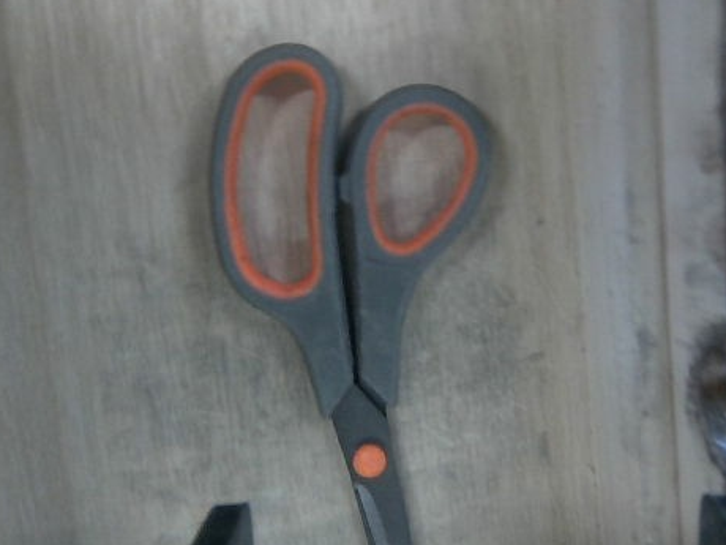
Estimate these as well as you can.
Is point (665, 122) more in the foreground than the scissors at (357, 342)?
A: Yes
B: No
A
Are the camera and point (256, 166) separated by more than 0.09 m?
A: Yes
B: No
A
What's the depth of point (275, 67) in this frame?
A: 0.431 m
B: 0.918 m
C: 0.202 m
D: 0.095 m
C
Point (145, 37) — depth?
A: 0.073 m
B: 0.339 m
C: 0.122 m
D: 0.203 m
D
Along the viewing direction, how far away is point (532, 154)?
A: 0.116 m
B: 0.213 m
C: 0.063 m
B
